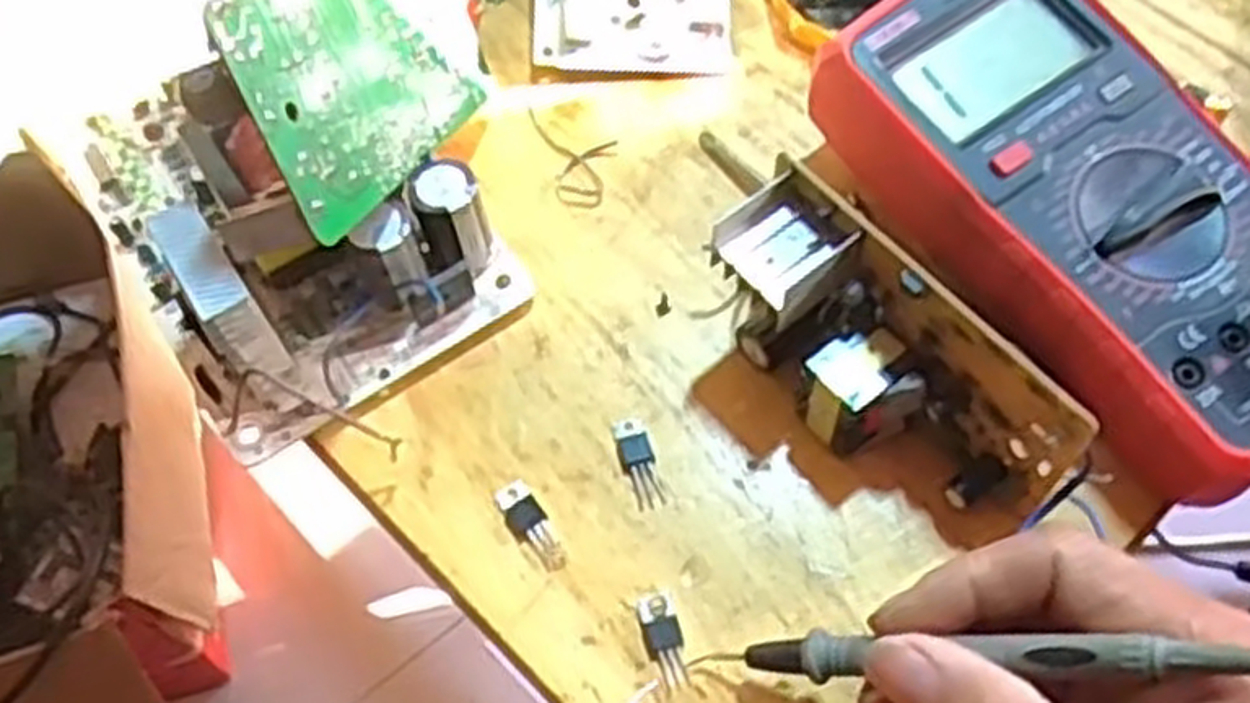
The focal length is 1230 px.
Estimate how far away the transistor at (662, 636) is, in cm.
35.5
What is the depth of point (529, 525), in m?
0.372
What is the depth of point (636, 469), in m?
0.379
